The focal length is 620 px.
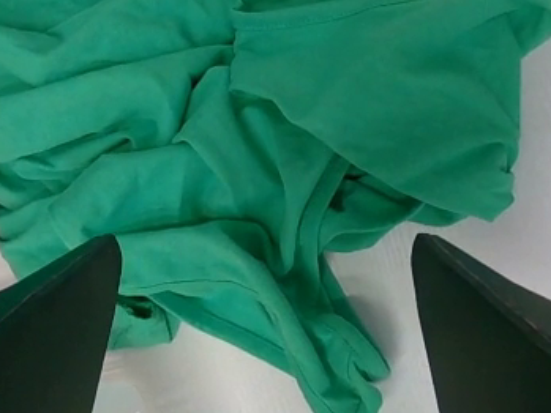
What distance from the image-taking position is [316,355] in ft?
1.01

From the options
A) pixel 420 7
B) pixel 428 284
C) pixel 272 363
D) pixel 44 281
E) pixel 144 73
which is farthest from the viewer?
pixel 272 363

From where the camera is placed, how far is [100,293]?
0.14m

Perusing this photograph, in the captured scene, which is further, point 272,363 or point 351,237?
point 272,363

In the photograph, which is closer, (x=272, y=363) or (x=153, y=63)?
(x=153, y=63)

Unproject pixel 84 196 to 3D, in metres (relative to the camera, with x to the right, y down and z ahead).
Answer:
(-0.095, -0.005, 0.304)

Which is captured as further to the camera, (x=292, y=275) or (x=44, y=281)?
(x=292, y=275)

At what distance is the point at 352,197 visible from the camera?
0.31 m

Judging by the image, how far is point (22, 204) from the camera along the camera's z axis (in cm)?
36.7

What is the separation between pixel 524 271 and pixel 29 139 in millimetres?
266

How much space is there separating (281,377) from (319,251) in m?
0.09

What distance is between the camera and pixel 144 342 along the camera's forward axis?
0.38 metres

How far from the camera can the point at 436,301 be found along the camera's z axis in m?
0.13

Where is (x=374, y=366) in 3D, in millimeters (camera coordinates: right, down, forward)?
(51, 82, 321)

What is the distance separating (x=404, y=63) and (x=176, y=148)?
11.6cm

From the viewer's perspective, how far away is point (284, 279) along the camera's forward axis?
0.32 meters

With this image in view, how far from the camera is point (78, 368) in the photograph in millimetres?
121

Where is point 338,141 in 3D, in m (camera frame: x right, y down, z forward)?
(0.029, -0.030, 0.283)

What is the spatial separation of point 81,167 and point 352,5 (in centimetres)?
17.3

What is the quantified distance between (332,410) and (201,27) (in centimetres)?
20.4

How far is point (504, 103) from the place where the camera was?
28.2 centimetres

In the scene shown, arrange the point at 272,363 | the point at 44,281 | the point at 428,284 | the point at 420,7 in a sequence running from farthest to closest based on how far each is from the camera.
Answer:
the point at 272,363 → the point at 420,7 → the point at 428,284 → the point at 44,281

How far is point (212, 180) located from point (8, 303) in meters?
0.21
